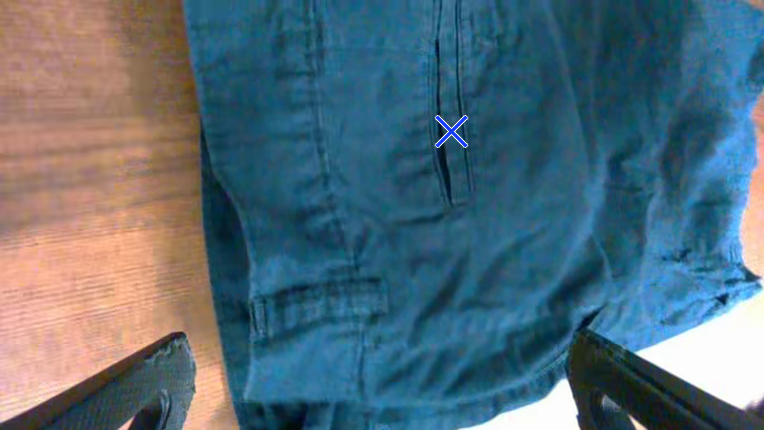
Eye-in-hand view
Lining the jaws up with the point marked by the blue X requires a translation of 3 centimeters right and 3 centimeters up.
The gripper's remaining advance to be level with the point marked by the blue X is 11 centimeters.
